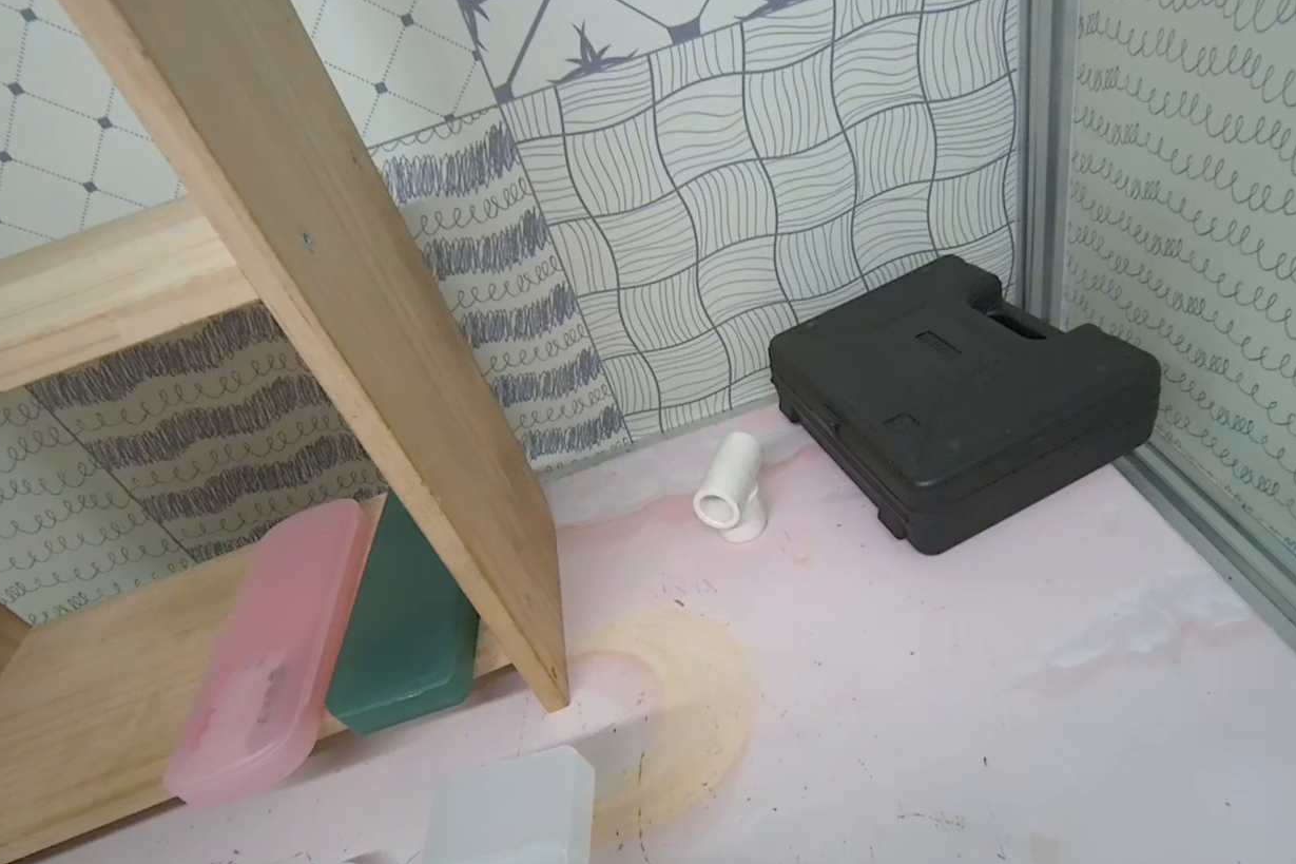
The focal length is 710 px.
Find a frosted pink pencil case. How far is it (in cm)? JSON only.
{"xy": [256, 714], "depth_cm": 38.7}
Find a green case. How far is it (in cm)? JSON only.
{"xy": [411, 635], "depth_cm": 39.3}
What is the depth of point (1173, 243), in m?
0.483
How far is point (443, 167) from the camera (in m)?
0.514
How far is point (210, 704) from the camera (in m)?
0.401
